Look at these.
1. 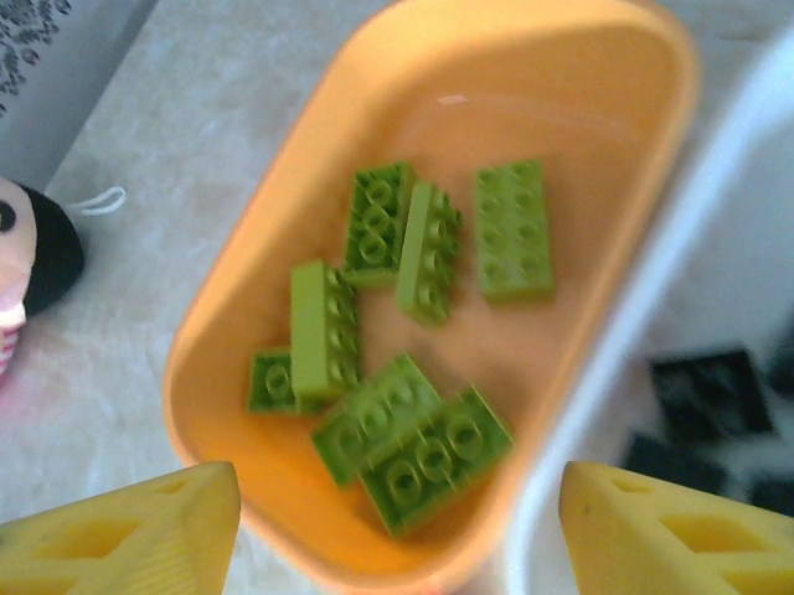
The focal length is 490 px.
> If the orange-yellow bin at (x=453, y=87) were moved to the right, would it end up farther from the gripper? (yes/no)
Yes.
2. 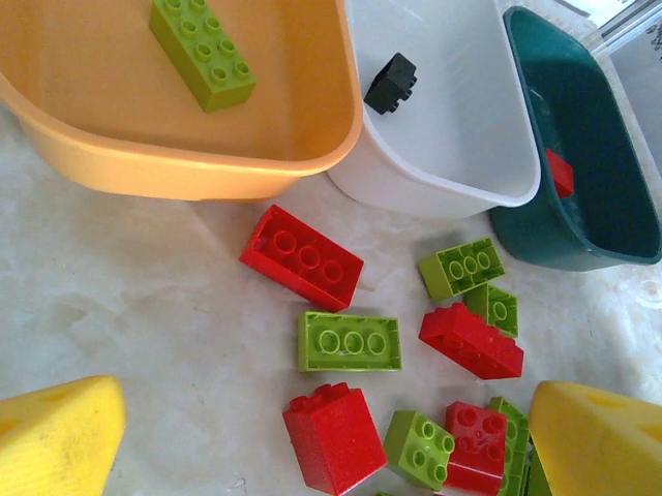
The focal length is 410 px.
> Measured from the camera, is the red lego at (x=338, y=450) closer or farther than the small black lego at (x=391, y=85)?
Closer.
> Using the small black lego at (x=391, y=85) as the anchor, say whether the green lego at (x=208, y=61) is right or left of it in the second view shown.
Left.
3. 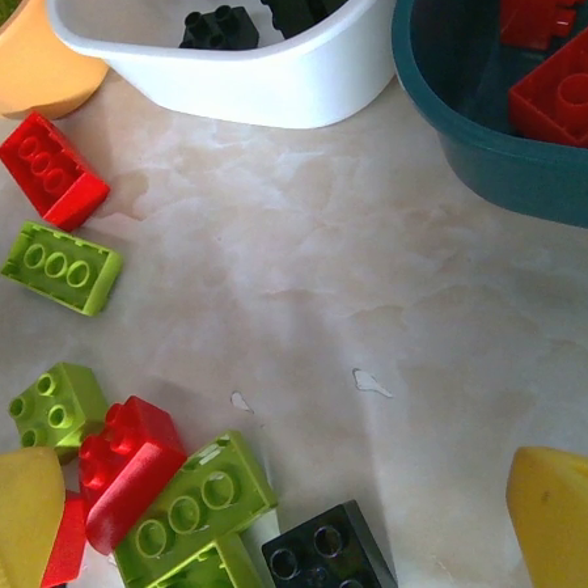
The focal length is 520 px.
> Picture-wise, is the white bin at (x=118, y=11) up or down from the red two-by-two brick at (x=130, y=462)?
Up.
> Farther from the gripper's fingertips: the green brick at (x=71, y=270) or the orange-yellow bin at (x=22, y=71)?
The orange-yellow bin.
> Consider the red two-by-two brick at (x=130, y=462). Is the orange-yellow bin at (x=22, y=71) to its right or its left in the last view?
Left.
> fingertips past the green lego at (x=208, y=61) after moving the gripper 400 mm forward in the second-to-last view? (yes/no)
Yes.
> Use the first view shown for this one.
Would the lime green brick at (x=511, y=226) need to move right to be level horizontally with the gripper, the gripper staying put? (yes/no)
No.
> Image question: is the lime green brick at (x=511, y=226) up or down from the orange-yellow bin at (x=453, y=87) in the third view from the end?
Down.
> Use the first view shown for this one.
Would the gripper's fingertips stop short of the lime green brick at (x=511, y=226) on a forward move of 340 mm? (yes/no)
No.
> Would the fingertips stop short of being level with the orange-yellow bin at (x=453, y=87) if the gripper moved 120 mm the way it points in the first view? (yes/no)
Yes.
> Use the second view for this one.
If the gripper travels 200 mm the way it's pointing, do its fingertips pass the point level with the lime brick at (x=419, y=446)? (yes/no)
Yes.
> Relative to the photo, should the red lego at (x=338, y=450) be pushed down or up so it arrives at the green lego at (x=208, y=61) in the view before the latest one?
Up.
